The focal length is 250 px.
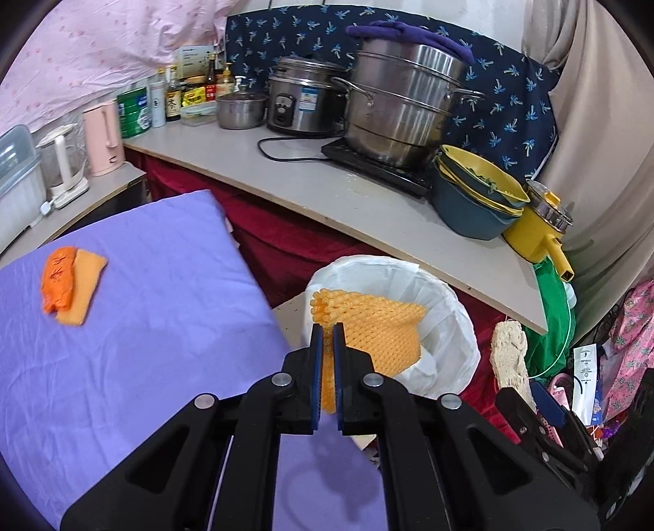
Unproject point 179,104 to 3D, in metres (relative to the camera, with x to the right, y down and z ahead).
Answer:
(-0.604, -0.651, 0.732)

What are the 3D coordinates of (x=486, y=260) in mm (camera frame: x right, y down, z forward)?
(325, -9, 444)

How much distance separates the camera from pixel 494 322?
564 millimetres

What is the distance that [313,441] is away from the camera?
0.718ft

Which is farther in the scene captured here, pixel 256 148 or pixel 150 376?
pixel 256 148

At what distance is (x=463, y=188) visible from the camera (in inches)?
16.38

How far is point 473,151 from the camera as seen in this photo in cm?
68.3

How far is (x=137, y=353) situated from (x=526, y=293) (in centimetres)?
67.2

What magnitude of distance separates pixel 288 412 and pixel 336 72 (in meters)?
0.82

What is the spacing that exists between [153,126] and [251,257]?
0.70m

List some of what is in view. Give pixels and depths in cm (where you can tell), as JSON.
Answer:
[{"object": "orange foam net", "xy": [380, 339]}, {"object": "white-lined trash bin", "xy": [454, 327], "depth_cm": 34.0}, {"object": "purple cloth", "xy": [143, 327], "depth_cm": 25.6}, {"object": "orange wrapper", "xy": [59, 282]}]

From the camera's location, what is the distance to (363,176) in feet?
1.91

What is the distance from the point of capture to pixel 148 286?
0.983 ft

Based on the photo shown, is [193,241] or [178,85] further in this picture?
[178,85]

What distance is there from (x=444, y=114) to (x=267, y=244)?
1.755 ft

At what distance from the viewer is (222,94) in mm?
822

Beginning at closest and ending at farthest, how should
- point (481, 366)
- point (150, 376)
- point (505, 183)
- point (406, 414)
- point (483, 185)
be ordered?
1. point (406, 414)
2. point (150, 376)
3. point (483, 185)
4. point (505, 183)
5. point (481, 366)

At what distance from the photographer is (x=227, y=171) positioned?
49.7 cm
